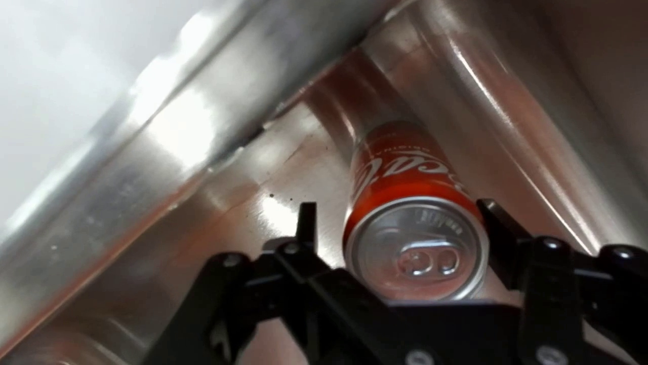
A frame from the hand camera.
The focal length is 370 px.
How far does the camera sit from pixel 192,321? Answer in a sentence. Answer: Seen from the camera, pixel 192,321 lies at a depth of 9.0 cm.
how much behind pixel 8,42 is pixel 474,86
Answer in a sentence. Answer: Pixel 474,86 is farther from the camera than pixel 8,42 by 8.3 cm.
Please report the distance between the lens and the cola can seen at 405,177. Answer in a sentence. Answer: The depth of the cola can seen at 405,177 is 14.3 cm.
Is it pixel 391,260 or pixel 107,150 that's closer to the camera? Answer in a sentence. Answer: Of the two, pixel 391,260 and pixel 107,150, the one nearest the camera is pixel 107,150.
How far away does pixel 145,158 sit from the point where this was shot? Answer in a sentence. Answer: The z-distance from the camera to pixel 145,158 is 12.1 cm.
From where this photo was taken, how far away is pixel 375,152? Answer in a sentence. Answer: The camera sees pixel 375,152 at a depth of 18.4 cm.
